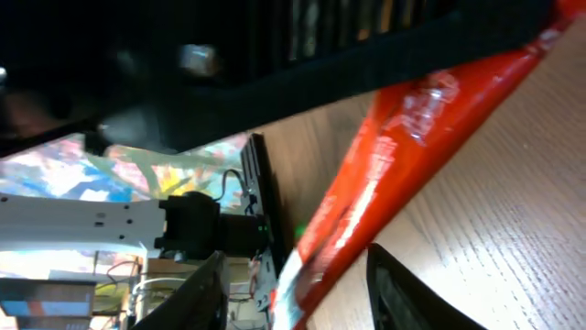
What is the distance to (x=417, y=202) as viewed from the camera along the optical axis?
26.1 centimetres

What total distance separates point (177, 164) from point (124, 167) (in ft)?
0.635

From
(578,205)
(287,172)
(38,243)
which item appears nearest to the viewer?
(578,205)

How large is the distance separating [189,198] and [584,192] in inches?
14.96

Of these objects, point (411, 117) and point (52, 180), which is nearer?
point (411, 117)

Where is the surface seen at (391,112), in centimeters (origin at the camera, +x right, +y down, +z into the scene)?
(2.3, -1.2, 6.7)

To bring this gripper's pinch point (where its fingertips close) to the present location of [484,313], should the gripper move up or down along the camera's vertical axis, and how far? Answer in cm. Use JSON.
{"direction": "down", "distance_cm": 6.8}

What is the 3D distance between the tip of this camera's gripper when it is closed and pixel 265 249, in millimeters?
349

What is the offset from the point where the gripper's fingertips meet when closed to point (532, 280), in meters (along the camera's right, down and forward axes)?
(0.151, 0.037, 0.088)

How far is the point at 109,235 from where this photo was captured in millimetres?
328

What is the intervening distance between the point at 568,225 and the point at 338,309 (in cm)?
21.8

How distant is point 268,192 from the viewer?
1.583 feet

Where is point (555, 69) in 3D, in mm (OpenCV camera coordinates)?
(174, -62, 193)

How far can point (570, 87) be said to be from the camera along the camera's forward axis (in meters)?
0.185

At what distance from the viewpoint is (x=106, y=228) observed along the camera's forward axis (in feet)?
1.080

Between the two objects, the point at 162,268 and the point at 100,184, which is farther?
the point at 100,184

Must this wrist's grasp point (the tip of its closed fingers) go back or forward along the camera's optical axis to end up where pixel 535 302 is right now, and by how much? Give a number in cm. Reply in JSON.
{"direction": "forward", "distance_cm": 8.5}

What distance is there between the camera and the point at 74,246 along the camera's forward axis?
314 mm

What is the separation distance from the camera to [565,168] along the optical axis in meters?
0.180

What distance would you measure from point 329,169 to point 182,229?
0.201 meters

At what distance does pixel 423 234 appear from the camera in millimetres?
251

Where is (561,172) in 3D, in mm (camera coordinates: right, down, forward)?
(167, 6, 181)

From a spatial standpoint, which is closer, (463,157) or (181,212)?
(463,157)

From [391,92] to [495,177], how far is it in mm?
193

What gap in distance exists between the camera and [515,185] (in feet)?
0.655

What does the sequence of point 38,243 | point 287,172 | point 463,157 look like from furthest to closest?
point 287,172 > point 38,243 > point 463,157

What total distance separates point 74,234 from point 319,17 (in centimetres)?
36.3
